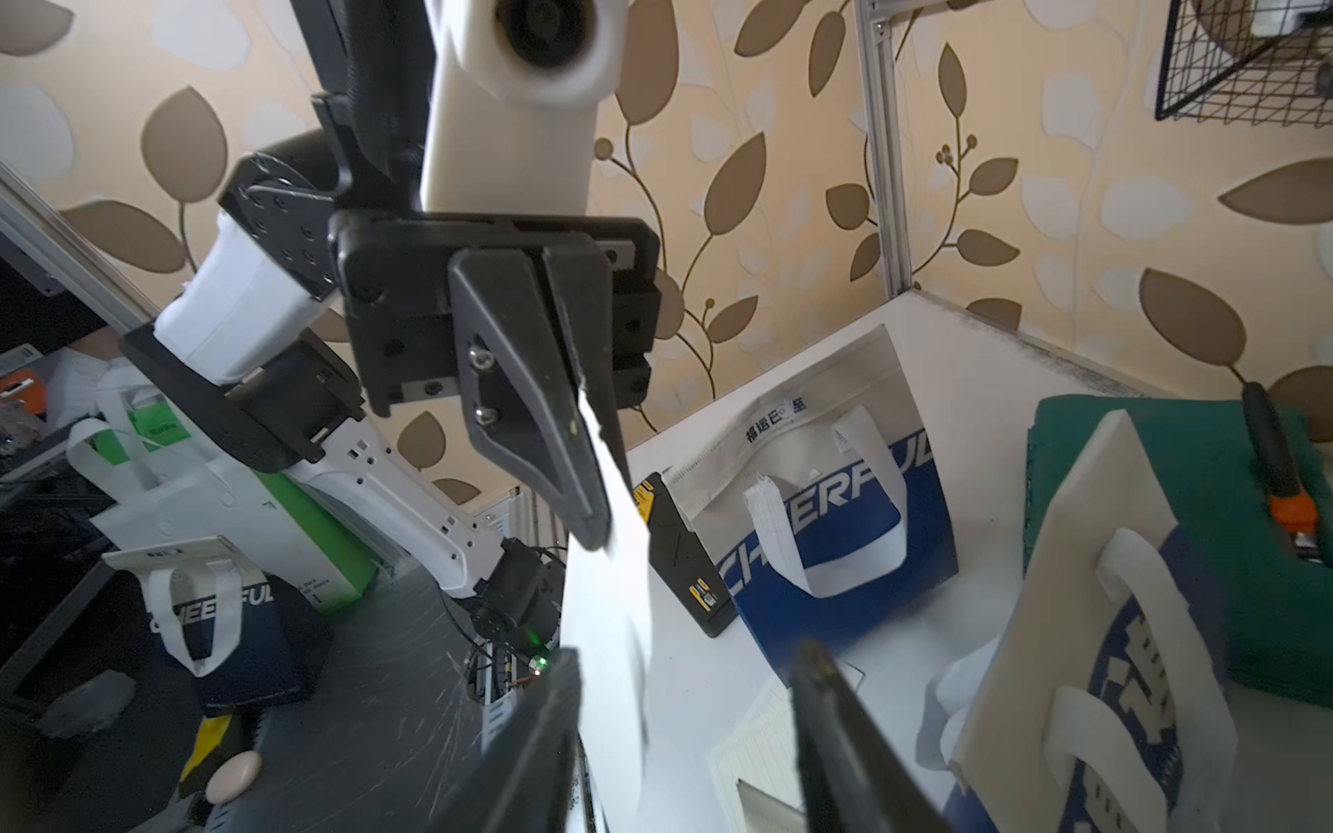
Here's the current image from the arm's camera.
object width the navy-and-white bag @ (812,495) = 18.7 cm
measured depth of the navy-and-white bag @ (812,495) = 35.6 cm
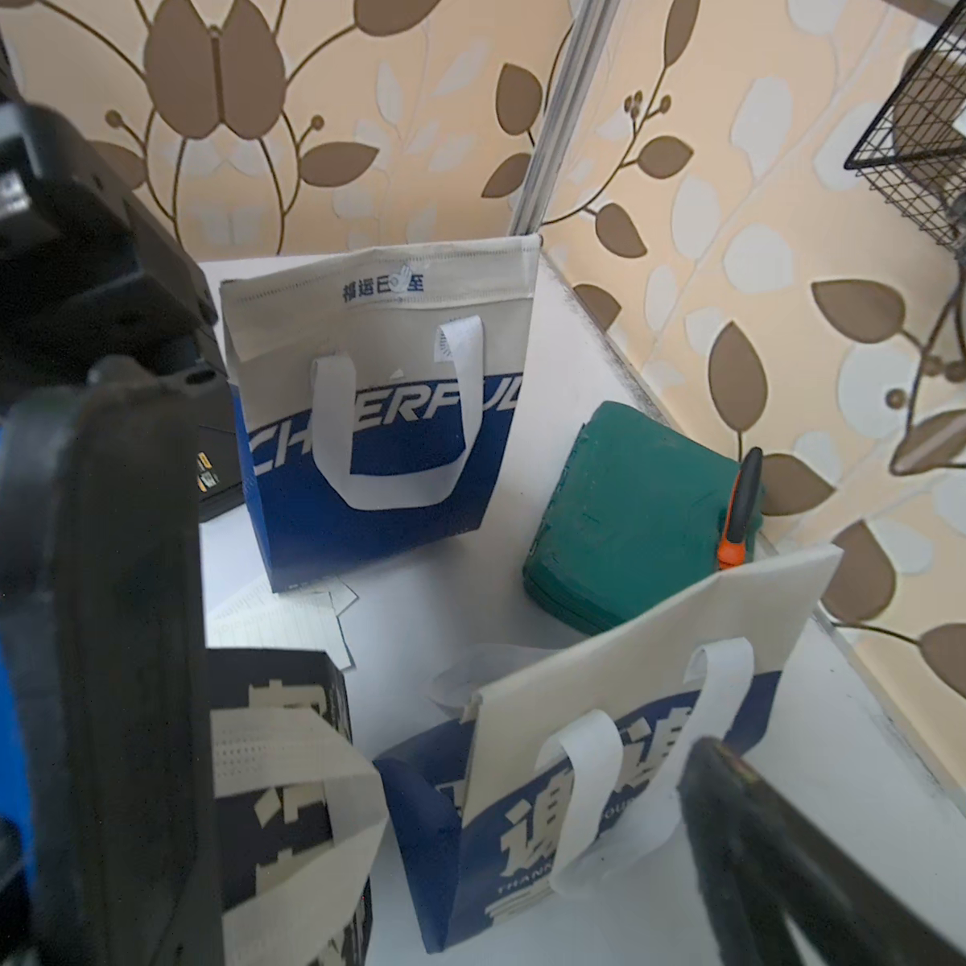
measured depth of the navy-and-white bag @ (378,340) = 32.5 cm
